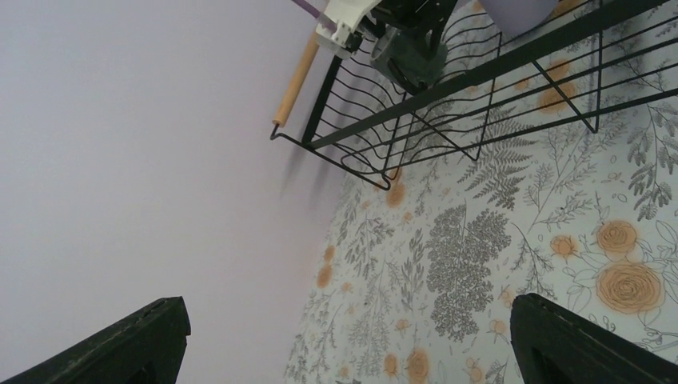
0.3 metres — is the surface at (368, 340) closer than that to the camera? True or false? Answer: False.
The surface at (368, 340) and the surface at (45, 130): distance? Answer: Around 0.466 metres.
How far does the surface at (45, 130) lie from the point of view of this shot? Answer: Around 0.406 metres.
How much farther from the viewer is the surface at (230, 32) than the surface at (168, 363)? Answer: Around 0.486 metres.
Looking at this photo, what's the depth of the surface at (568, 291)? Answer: Around 0.284 metres.
